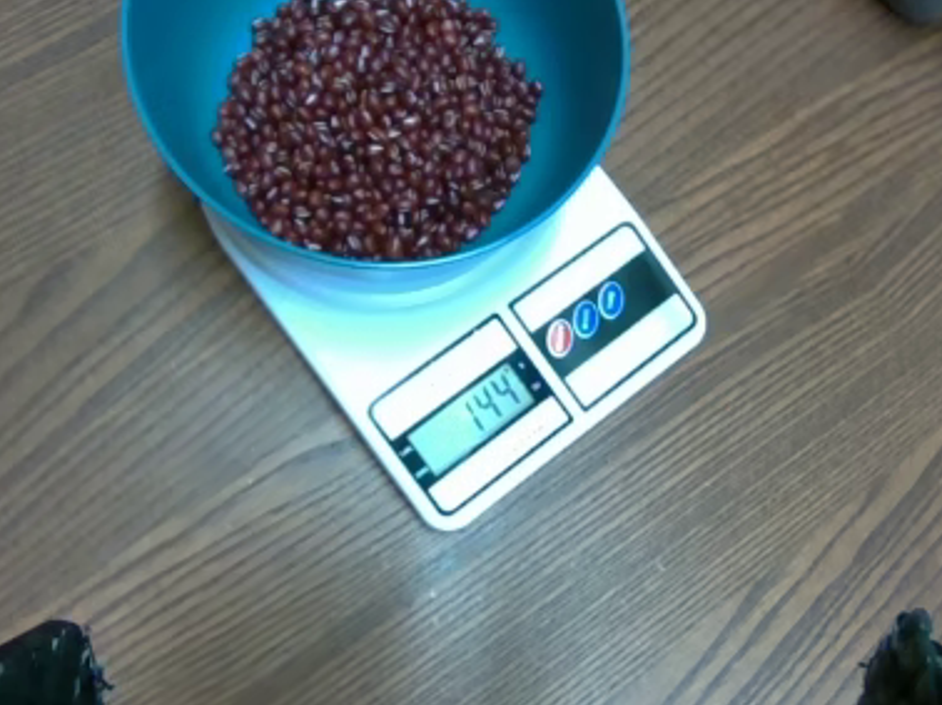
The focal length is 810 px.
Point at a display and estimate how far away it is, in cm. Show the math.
Location: (499, 397)
Endpoints: (423, 455), (521, 383)
Apparent size = sqrt((521 - 423)**2 + (455 - 383)**2) = 122 px
Physical size ~ 5.0 cm
Depth = focal length * physical size / apparent size = 810 * 5.0 / 122 = 33.2 cm
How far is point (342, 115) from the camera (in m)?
0.306
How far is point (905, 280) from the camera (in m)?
0.391
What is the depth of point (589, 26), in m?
0.297
